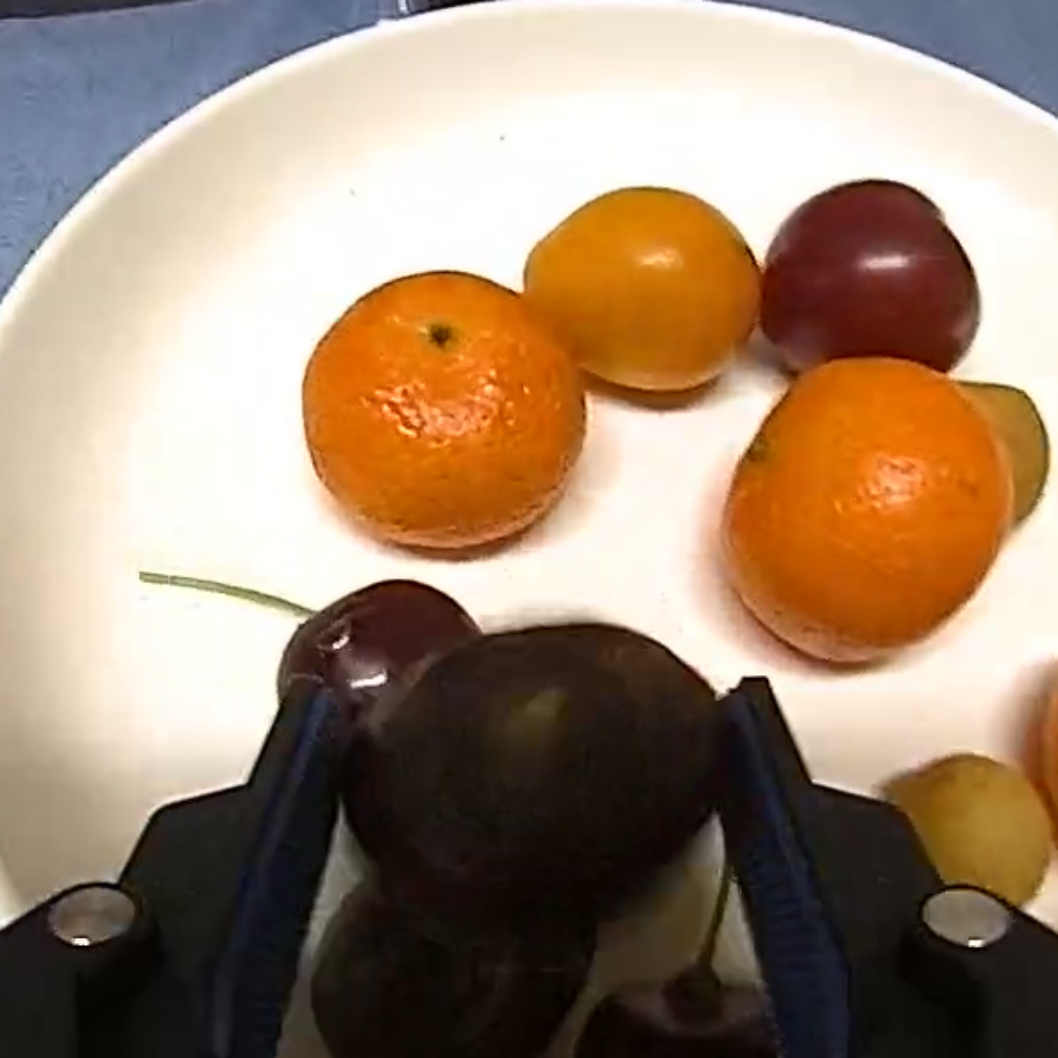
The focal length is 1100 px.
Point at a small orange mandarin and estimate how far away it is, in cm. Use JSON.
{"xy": [445, 413], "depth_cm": 15.8}
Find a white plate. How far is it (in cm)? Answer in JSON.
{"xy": [127, 413], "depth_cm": 17.7}
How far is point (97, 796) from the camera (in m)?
0.134
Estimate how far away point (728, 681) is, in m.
0.168
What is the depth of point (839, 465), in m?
0.146
